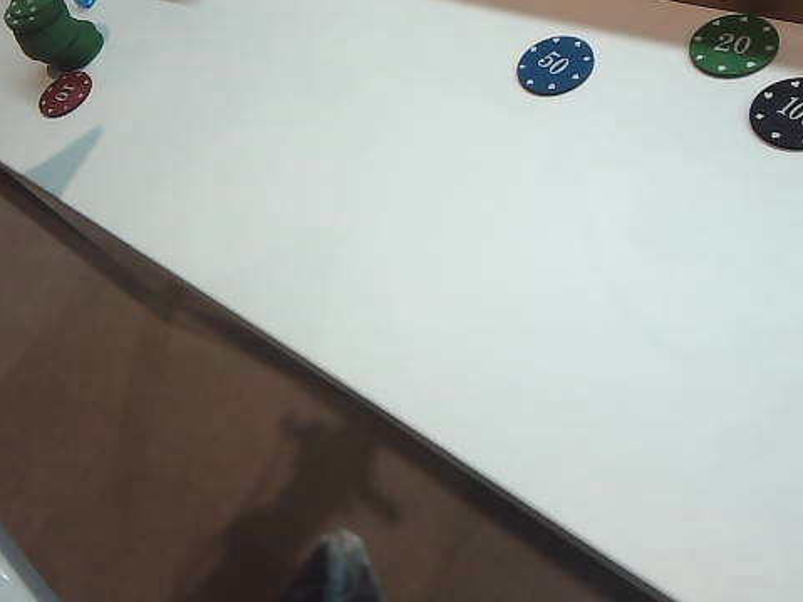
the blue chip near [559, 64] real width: 4 centimetres.
